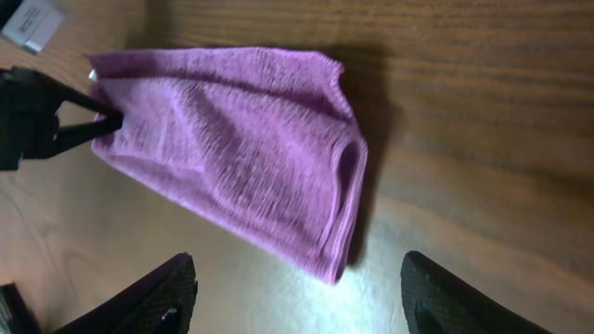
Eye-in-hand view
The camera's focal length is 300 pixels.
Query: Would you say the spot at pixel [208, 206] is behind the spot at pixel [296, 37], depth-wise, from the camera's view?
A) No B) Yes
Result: B
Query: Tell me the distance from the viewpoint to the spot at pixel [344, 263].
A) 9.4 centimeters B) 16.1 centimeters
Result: B
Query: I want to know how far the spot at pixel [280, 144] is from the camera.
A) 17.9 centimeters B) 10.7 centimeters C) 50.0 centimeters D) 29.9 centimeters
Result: A
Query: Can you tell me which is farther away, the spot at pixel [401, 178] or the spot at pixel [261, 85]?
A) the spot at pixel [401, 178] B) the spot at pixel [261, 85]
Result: B
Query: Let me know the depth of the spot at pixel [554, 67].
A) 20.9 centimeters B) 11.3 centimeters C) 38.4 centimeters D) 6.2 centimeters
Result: B
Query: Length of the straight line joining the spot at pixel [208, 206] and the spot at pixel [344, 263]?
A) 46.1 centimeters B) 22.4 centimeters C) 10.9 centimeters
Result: C
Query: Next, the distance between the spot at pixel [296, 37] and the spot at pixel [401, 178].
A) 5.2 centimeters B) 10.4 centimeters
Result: B
